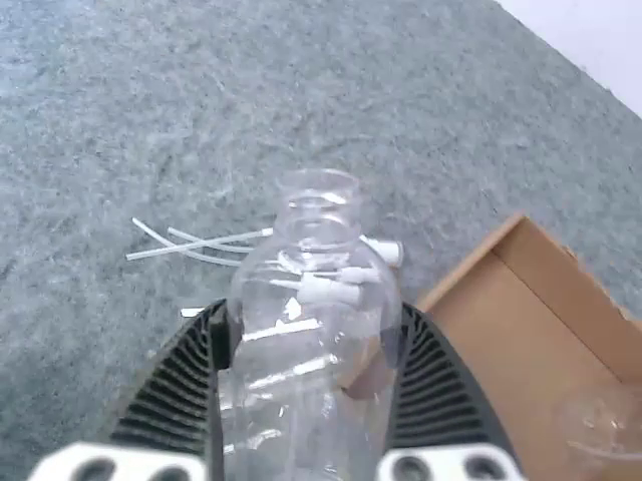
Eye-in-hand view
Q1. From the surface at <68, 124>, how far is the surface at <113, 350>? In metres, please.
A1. around 0.159 metres

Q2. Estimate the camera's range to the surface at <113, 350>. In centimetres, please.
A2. around 26.1 centimetres

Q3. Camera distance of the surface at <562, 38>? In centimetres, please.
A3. around 41.7 centimetres

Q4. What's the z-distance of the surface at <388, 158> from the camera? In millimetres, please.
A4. around 342 millimetres

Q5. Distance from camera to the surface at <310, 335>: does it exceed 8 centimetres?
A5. yes

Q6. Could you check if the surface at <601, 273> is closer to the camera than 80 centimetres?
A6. yes

